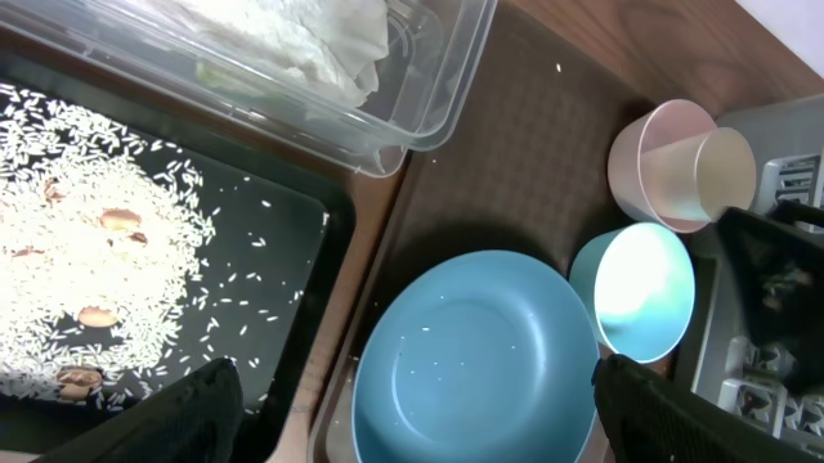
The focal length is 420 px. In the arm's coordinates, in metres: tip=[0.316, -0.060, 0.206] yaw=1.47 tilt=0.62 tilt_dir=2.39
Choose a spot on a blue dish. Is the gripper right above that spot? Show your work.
Blue dish: at (473, 387)
Spot straight below the gripper: (292, 286)
Error right in the image ≈ 0.140 m
Error up in the image ≈ -0.085 m
Image right, in the arm's axes = (cos(yaw), sin(yaw)) = (cos(1.47), sin(1.47)) = (0.101, 0.995)
Image up, in the arm's axes = (-sin(yaw), cos(yaw)) = (-0.995, 0.101)
Move = error right · image right + error up · image up = 0.140 · (0.101, 0.995) + (-0.085) · (-0.995, 0.101) = (0.099, 0.131) m
New position = tip + move = (0.316, -0.060) + (0.099, 0.131) = (0.415, 0.071) m
Distance to move = √(0.099² + 0.131²) = 0.164 m
Lined up (within 0.02 m)? 0.164 ≥ 0.02, so no
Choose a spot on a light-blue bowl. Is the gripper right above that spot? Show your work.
Light-blue bowl: at (631, 274)
Spot straight below the gripper: (292, 286)
Error right in the image ≈ 0.306 m
Error up in the image ≈ 0.002 m
Image right, in the arm's axes = (cos(yaw), sin(yaw)) = (cos(1.47), sin(1.47)) = (0.101, 0.995)
Image up, in the arm's axes = (-sin(yaw), cos(yaw)) = (-0.995, 0.101)
Move = error right · image right + error up · image up = 0.306 · (0.101, 0.995) + 0.002 · (-0.995, 0.101) = (0.029, 0.305) m
New position = tip + move = (0.316, -0.060) + (0.029, 0.305) = (0.345, 0.245) m
Distance to move = √(0.029² + 0.305²) = 0.306 m
Lined up (within 0.02 m)? 0.306 ≥ 0.02, so no
